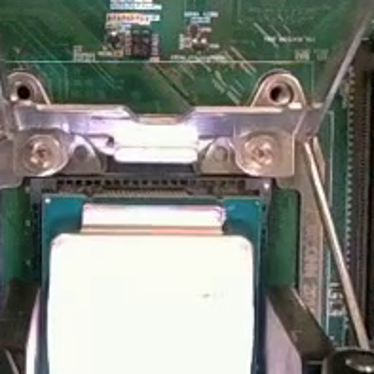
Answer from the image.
Compute the depth of the open socket at pixel 146,160 in camera coordinates.
=> 16.0 cm.
How far from the camera would you say the thin socket lever at pixel 336,247 is?
=> 17.1 cm.
Find the depth of the cpu at pixel 149,331.
=> 15.5 cm.
Find which of the spot at 169,25 and the spot at 293,331 lies farther from the camera.
=> The spot at 169,25.
Check whether the distance from the camera to the spot at 200,98 exceeds 11 cm. Return a boolean.
=> True
What's the distance to the spot at 192,99 from the camera position?
=> 16.5 cm.
